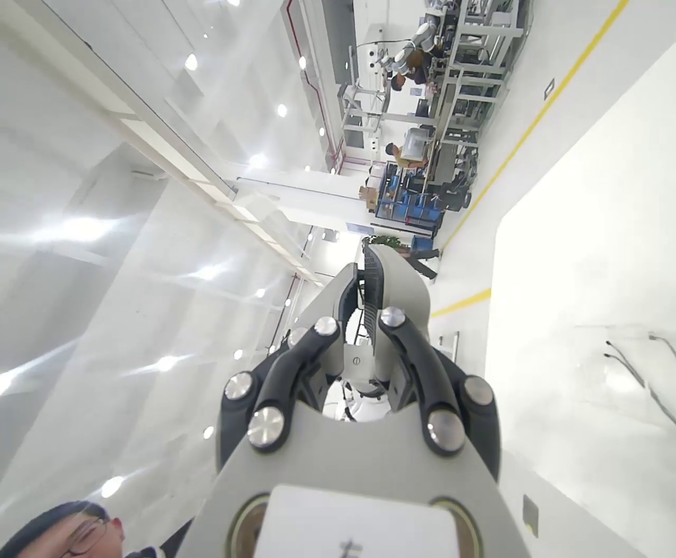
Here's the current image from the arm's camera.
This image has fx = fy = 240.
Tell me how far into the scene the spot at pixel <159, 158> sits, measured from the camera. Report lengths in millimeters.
The camera is 4296 millimeters from the spot at pixel <159, 158>.

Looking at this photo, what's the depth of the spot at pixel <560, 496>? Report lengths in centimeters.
Roughly 31.8 centimeters.

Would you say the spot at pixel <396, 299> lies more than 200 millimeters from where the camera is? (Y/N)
N

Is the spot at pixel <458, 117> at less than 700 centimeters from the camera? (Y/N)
Y

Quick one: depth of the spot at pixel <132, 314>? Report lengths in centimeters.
410.6 centimeters.

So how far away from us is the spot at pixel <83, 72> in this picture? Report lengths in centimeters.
Looks like 287.4 centimeters.

